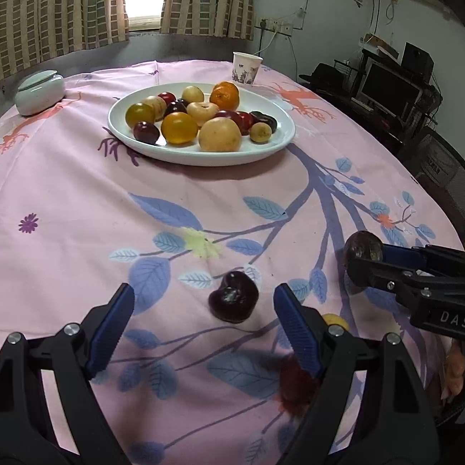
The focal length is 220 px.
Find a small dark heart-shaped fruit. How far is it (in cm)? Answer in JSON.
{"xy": [233, 302], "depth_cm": 12.6}
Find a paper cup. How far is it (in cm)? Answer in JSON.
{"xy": [246, 68], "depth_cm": 40.9}
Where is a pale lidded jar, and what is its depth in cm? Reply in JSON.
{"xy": [40, 91], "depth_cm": 32.3}
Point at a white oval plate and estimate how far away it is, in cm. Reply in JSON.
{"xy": [203, 157], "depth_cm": 19.5}
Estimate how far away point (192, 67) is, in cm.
53.3
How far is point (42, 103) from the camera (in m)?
0.346
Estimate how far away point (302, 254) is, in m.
0.173
